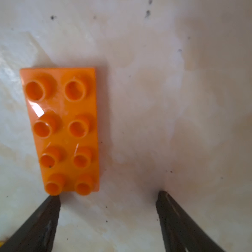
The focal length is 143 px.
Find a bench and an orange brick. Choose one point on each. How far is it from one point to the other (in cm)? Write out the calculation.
Bench: at (212, 85), depth ≈ 7.2 cm
Orange brick: at (63, 129), depth ≈ 7.2 cm
Offset in the image plane ≈ 7.8 cm
Depth offset = 7.2 − 7.2 = 0.0 cm
Distance = √(offset in the image plane² + depth offset²) = √(7.8² + 0.0²) = 7.8 cm
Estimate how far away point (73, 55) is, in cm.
6.7
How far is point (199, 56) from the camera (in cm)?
6.7
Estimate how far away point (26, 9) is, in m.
0.061
